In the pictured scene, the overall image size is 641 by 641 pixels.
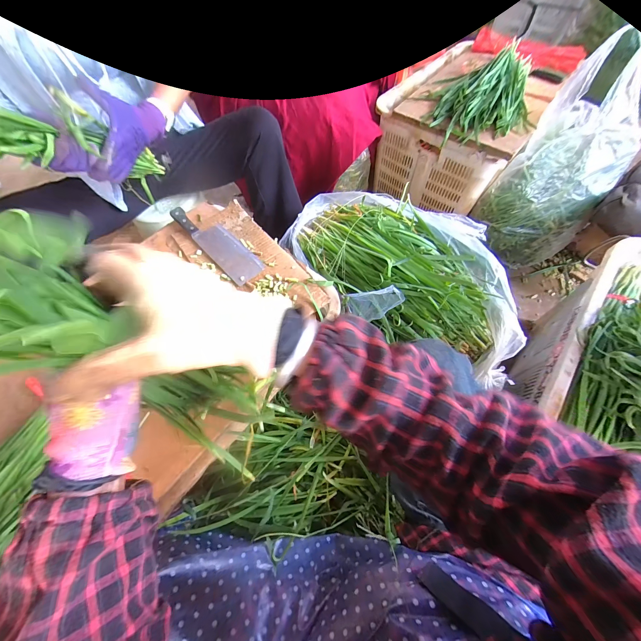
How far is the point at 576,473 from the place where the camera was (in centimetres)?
16.0

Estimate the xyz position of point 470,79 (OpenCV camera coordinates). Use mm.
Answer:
(425, -684, 768)

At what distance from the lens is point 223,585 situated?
0.333 m

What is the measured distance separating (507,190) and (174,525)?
1155mm

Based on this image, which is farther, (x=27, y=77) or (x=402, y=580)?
(x=27, y=77)

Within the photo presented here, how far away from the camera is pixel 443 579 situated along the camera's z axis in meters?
0.293

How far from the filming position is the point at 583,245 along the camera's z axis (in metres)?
0.833

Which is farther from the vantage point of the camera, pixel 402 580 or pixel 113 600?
pixel 402 580

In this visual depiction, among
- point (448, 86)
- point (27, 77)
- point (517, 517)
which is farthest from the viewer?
point (448, 86)

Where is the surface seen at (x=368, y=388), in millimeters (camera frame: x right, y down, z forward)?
(34, 48, 190)

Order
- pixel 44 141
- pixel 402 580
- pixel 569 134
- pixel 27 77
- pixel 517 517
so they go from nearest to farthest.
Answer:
pixel 517 517, pixel 402 580, pixel 44 141, pixel 27 77, pixel 569 134

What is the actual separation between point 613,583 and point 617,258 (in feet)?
2.276

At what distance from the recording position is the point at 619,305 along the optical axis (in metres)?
0.539

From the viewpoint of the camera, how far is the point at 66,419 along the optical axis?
0.581 feet

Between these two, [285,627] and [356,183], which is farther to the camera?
[356,183]

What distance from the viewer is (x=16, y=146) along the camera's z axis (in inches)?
14.04

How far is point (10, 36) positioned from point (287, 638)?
0.991 metres

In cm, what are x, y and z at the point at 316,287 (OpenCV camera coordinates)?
(-0.9, -6.5, 53.2)

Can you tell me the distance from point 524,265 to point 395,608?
3.318ft

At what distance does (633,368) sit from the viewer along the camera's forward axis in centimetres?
40.5

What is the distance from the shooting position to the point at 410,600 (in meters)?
0.276

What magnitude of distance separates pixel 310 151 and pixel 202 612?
1.034m

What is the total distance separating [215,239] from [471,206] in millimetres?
835
